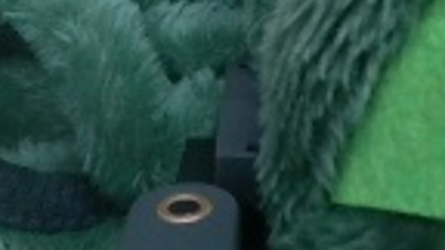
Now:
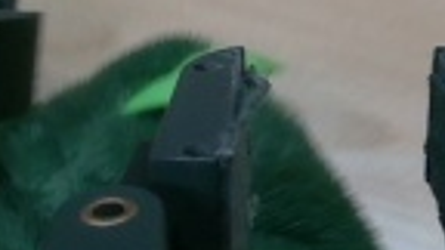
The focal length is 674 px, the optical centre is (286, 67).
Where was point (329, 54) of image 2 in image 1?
out of view
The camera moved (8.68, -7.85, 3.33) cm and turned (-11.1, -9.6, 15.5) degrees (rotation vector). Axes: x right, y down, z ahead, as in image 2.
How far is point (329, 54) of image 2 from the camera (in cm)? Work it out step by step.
In image 1: out of view, so can't triangulate
Depth by eye ≈ 19.1 cm
